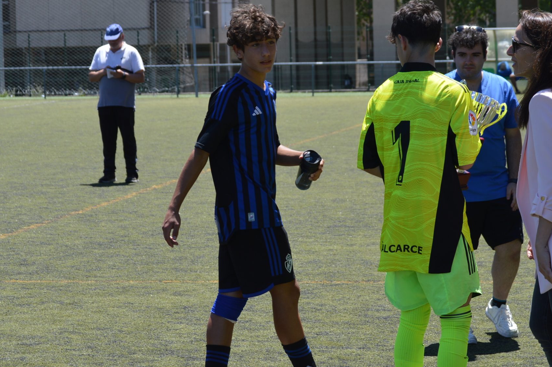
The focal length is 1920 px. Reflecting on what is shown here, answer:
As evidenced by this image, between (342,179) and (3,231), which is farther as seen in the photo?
(342,179)

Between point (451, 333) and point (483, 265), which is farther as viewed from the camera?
point (483, 265)

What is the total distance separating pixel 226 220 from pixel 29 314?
399 cm

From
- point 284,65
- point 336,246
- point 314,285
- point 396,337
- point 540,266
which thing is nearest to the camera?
point 540,266

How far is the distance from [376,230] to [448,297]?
401 inches

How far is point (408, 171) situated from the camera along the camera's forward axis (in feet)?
26.1

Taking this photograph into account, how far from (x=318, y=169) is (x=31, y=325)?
11.7 ft

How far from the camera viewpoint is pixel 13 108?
58.7m

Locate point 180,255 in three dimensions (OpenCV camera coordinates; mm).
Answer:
(-810, 609, 16375)

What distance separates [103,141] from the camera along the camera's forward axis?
25.0 meters

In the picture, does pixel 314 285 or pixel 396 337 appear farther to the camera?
pixel 314 285

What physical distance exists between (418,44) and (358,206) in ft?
43.2

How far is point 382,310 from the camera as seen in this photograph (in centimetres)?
1247

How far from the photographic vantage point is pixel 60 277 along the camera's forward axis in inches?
579

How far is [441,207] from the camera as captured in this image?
7969mm

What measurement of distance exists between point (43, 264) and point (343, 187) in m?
8.82

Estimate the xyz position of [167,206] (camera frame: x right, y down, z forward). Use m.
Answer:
(-1.19, 0.25, 21.19)

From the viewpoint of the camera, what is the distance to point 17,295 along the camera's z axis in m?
13.6

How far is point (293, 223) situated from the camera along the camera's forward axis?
62.5 ft

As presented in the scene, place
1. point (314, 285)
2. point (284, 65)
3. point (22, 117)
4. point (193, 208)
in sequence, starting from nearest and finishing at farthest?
point (314, 285)
point (193, 208)
point (22, 117)
point (284, 65)

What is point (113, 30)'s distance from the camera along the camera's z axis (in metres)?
25.3

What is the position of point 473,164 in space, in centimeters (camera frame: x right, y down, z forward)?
(107, -10, 1046)

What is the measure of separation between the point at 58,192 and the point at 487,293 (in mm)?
11316
